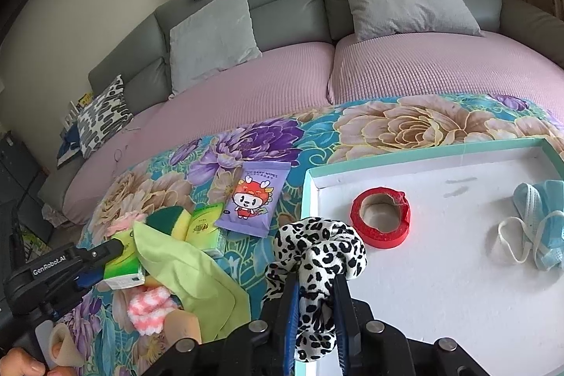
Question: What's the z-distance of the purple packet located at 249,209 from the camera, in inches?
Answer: The camera is 9.6 in from the purple packet located at 249,209.

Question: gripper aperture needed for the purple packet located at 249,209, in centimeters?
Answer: Looks like 4.9 cm.

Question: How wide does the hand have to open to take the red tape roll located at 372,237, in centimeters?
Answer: About 5.2 cm across.

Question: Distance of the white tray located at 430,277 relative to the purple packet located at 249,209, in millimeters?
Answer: approx 186 mm

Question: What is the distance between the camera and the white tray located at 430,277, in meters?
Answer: 0.172 m, roughly.

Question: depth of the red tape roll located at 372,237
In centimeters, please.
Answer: Close to 19.2 cm.

